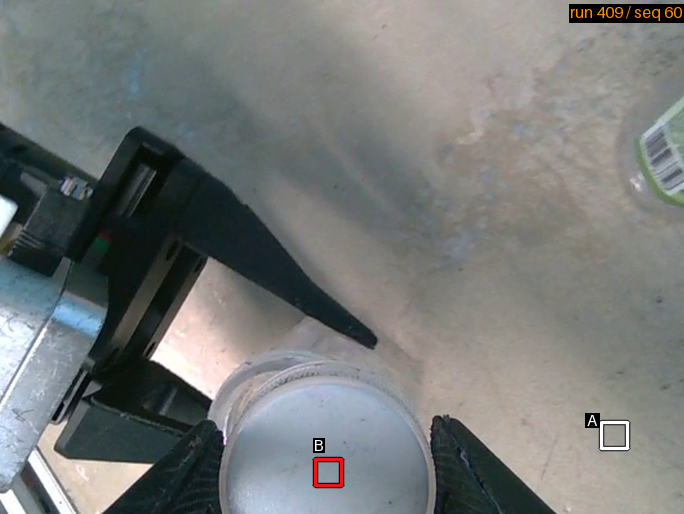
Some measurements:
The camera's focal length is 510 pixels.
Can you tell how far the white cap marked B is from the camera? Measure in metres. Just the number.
0.090
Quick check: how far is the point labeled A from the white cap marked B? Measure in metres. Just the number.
0.214
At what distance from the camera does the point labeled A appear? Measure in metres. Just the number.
0.248
